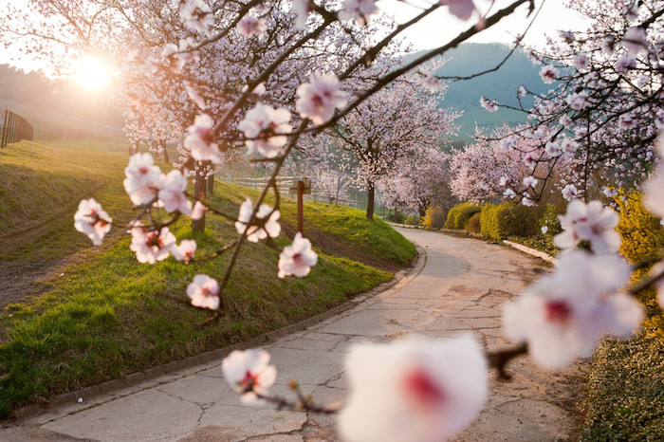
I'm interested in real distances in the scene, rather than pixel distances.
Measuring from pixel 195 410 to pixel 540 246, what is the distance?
1329 cm

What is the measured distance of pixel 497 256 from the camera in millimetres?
14148

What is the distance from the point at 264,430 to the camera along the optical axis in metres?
3.83

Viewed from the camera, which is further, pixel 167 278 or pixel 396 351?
pixel 167 278

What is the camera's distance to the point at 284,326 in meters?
6.91

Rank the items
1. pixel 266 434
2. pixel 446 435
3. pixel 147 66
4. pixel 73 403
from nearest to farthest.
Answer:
pixel 446 435, pixel 147 66, pixel 266 434, pixel 73 403

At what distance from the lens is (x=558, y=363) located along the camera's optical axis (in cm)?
59

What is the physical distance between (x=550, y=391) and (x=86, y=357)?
4.90 metres

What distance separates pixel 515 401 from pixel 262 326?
12.0 feet

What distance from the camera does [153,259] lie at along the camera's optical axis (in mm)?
1653

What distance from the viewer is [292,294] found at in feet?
25.8

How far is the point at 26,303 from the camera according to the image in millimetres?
5918

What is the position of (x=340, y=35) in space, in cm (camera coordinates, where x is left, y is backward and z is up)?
(-19, -1027, 428)

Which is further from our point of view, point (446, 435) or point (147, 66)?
point (147, 66)

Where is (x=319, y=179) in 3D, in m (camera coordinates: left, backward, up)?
(1.48, -51.22, 4.75)

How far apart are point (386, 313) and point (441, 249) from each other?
31.0ft

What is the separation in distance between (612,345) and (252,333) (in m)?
4.59

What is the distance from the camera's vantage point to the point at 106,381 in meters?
4.78

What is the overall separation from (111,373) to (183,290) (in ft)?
5.70

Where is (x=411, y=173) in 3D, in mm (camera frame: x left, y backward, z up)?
(-5734, -32188, 3468)

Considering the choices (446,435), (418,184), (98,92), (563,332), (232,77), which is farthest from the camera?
(98,92)

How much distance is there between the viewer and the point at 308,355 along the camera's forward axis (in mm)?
5750

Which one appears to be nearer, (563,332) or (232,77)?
(563,332)
